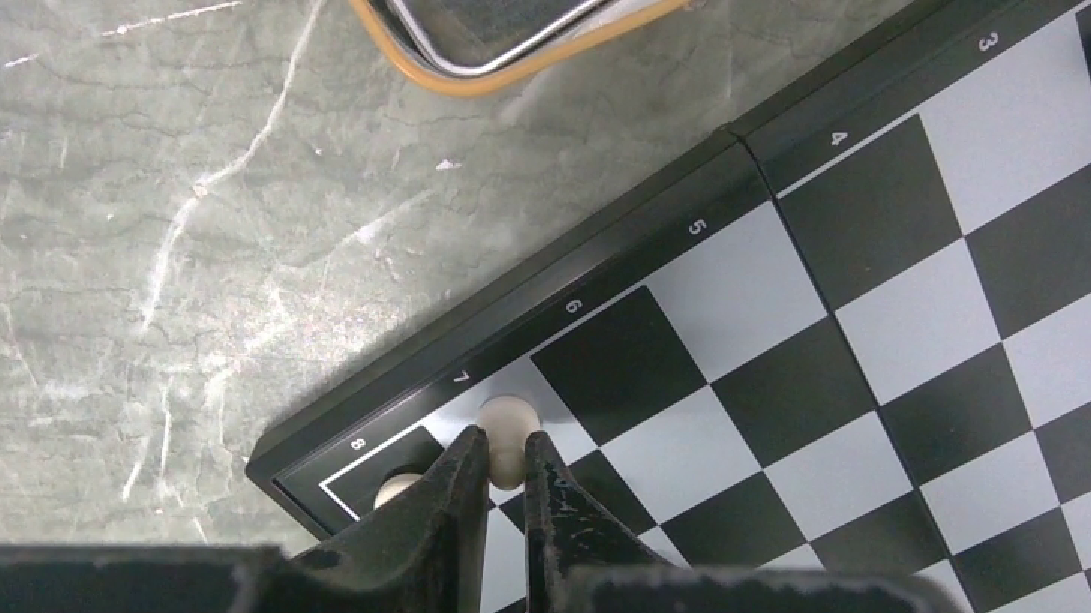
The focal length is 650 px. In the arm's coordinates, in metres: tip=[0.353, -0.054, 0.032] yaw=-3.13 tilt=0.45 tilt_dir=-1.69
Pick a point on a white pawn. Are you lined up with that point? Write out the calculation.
White pawn: at (507, 420)
Spot straight below the gripper: (507, 419)
Gap right in the picture ≈ 0.000 m
Gap up in the picture ≈ 0.001 m
Picture right, in the arm's axes = (cos(yaw), sin(yaw)) = (cos(-3.13), sin(-3.13)) = (-1.000, -0.012)
Picture up, in the arm's axes = (-sin(yaw), cos(yaw)) = (0.012, -1.000)
Move = gap right × picture right + gap up × picture up = 0.000 × (-1.000, -0.012) + 0.001 × (0.012, -1.000) = (0.000, -0.001) m
New position = tip + move = (0.353, -0.054) + (0.000, -0.001) = (0.353, -0.055) m
Length of the move = √(0.000² + (-0.001)²) = 0.001 m
Lined up (within 0.02 m)? 0.001 < 0.02, so yes
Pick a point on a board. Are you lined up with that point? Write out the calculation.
Board: at (833, 348)
Spot straight below the gripper: (507, 419)
Gap right in the picture ≈ 0.078 m
Gap up in the picture ≈ 0.017 m
Picture right, in the arm's axes = (cos(yaw), sin(yaw)) = (cos(-3.13), sin(-3.13)) = (-1.000, -0.012)
Picture up, in the arm's axes = (-sin(yaw), cos(yaw)) = (0.012, -1.000)
Move = gap right × picture right + gap up × picture up = 0.078 × (-1.000, -0.012) + 0.017 × (0.012, -1.000) = (-0.078, -0.018) m
New position = tip + move = (0.353, -0.054) + (-0.078, -0.018) = (0.275, -0.072) m
Length of the move = √((-0.078)² + (-0.018)²) = 0.080 m
Lined up (within 0.02 m)? 0.080 ≥ 0.02, so no
